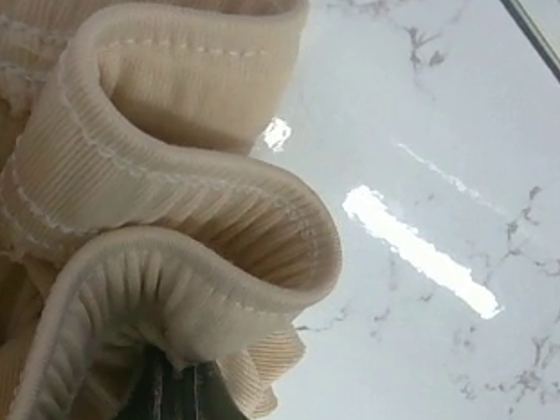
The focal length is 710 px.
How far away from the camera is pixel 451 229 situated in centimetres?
18.0

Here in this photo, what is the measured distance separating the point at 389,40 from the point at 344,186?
0.032 m

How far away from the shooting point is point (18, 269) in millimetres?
127

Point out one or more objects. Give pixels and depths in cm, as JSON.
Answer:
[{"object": "bunched waistband", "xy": [159, 233], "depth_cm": 11.5}]

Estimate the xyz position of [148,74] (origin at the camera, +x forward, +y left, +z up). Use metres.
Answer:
(0.117, 0.022, 0.022)

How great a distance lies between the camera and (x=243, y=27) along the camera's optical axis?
118 mm

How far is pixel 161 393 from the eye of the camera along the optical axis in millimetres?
113

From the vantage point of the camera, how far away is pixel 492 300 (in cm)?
19.9

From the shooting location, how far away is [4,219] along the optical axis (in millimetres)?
118

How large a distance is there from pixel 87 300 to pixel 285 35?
55 mm

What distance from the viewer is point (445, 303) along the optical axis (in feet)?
0.629

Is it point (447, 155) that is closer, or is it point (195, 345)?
point (195, 345)

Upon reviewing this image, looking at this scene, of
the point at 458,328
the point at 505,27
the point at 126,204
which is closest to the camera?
the point at 126,204

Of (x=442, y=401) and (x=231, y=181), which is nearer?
(x=231, y=181)

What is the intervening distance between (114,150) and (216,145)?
2.7 cm

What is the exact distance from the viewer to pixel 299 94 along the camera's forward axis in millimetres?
144

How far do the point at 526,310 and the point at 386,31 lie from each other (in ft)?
0.333

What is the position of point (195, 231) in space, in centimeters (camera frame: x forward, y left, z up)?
(12.3, 1.5, -0.4)
